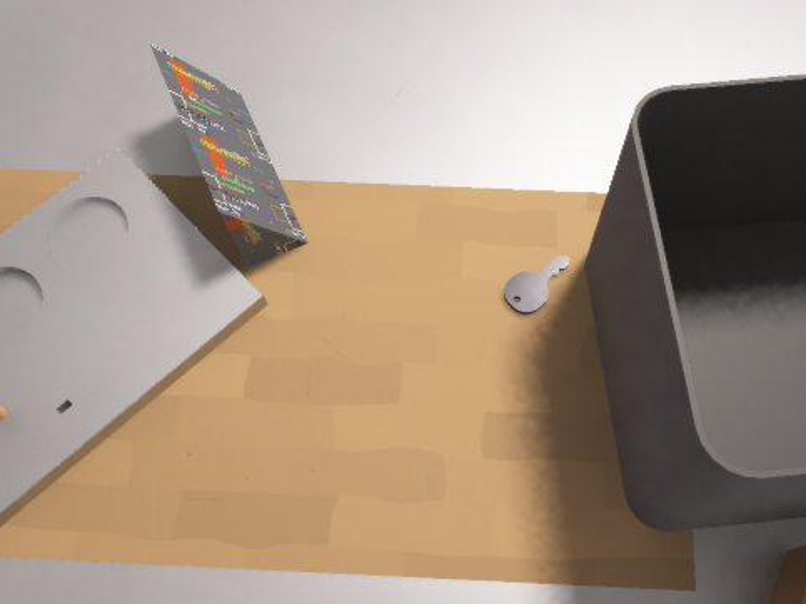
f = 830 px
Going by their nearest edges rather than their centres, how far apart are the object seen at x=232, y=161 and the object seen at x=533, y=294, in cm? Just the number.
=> 11.2
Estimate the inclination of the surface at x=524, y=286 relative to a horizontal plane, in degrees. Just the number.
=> 0
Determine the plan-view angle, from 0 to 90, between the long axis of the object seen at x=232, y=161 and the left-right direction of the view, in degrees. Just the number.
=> 66
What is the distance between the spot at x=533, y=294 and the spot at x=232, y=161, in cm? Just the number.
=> 17.5
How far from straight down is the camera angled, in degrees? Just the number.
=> 24
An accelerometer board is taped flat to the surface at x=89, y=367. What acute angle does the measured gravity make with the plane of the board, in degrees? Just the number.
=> 90
